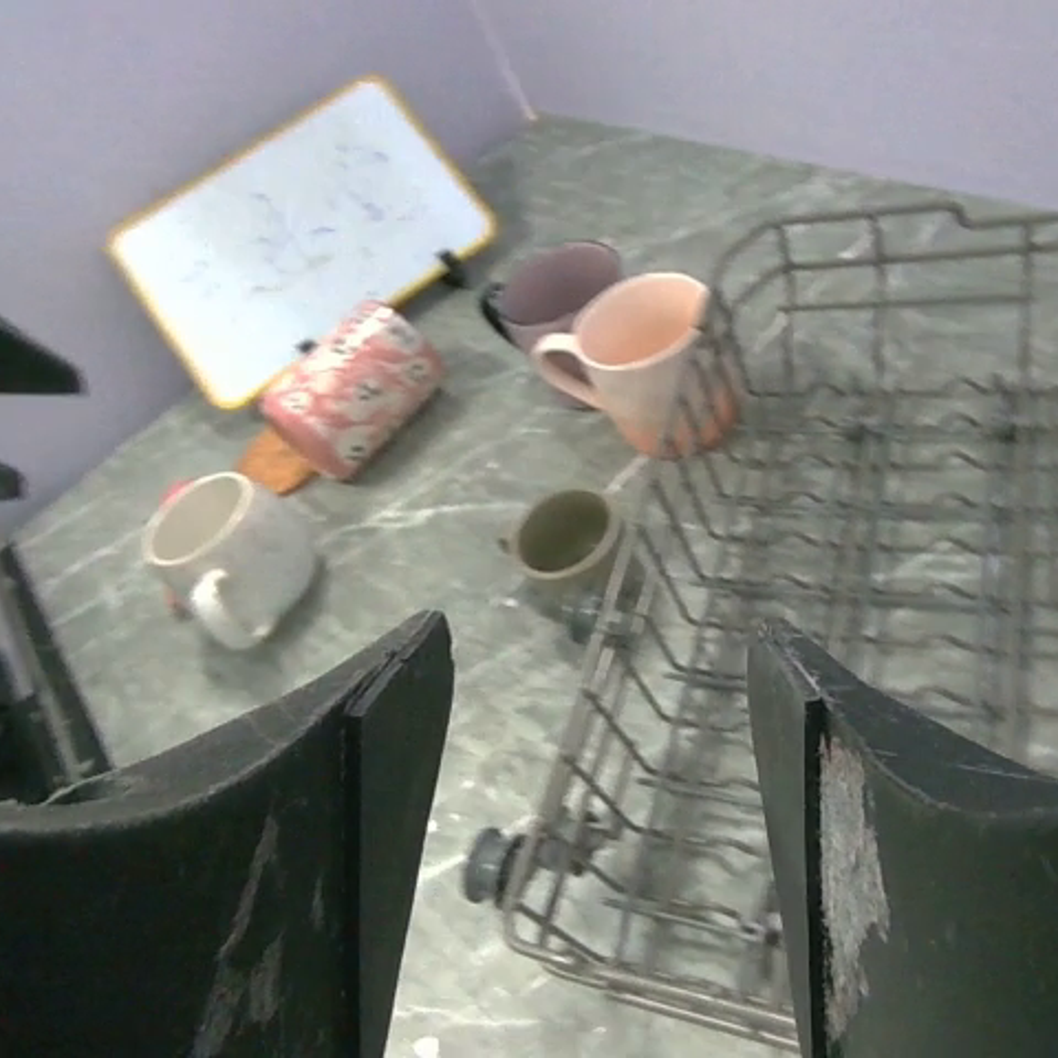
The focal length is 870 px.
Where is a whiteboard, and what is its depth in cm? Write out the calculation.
Location: (331, 214)
Edge pixels: (161, 328), (436, 148)
Apparent span = sqrt((436 - 161)^2 + (328 - 148)^2) = 329 px
Actual span: about 29.7 cm
Depth = focal length * actual span / apparent span = 870 * 29.7 / 329 = 78.5 cm
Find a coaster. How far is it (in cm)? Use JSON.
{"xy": [272, 463], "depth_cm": 71.9}
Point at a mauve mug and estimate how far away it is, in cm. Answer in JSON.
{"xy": [552, 285], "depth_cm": 63.1}
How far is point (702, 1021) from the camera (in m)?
0.357
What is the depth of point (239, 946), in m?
0.074
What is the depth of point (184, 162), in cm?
80.4
